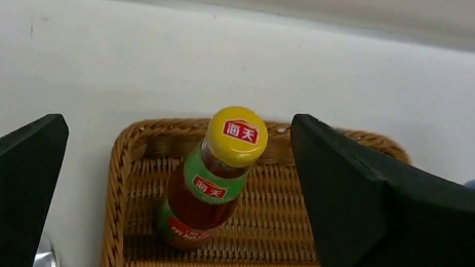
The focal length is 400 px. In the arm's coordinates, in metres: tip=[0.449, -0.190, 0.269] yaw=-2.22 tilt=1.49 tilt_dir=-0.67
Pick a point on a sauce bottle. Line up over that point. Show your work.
Sauce bottle: at (207, 184)
Spot straight below the gripper: (123, 255)
Offset right in the picture ≈ 0.038 m
Offset up in the picture ≈ 0.015 m
Picture right, in the arm's axes = (cos(yaw), sin(yaw)) = (cos(-2.22), sin(-2.22)) = (-0.605, -0.797)
Picture up, in the arm's axes = (-sin(yaw), cos(yaw)) = (0.797, -0.605)
Move = offset right × picture right + offset up × picture up = 0.038 × (-0.605, -0.797) + 0.015 × (0.797, -0.605) = (-0.011, -0.039) m
New position = tip + move = (0.449, -0.190) + (-0.011, -0.039) = (0.438, -0.229) m
Distance to move = √((-0.011)² + (-0.039)²) = 0.041 m
Lined up before moving (within 0.02 m)? 0.041 ≥ 0.02, so no
